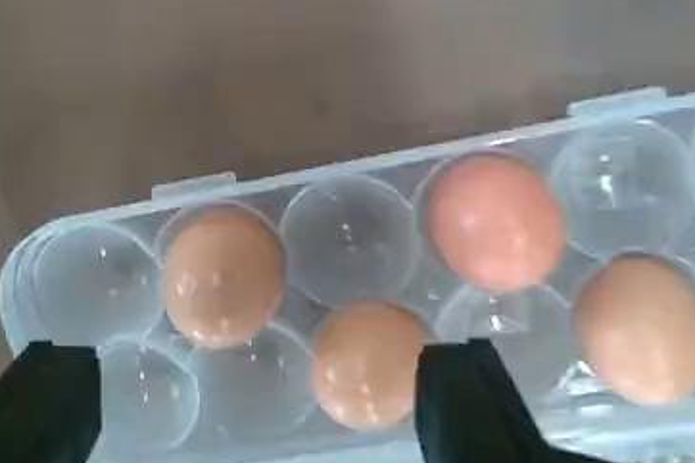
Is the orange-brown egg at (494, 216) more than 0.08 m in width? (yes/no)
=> No.
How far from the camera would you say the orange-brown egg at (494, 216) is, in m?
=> About 0.237 m.
